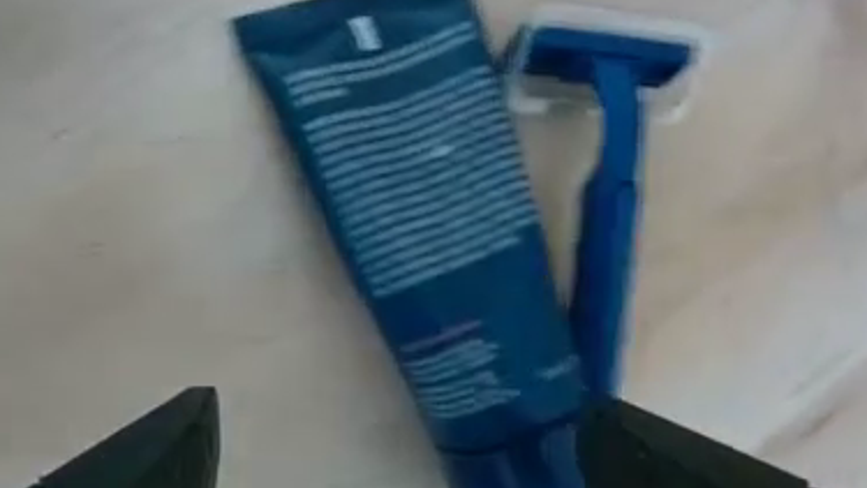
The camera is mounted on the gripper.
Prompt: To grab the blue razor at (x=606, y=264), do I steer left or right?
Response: right

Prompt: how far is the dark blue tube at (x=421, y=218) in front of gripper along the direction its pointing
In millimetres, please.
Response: roughly 35 mm

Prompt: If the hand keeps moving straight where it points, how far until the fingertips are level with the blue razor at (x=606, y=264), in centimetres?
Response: roughly 4.5 cm

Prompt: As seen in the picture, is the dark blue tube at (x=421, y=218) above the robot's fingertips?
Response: yes

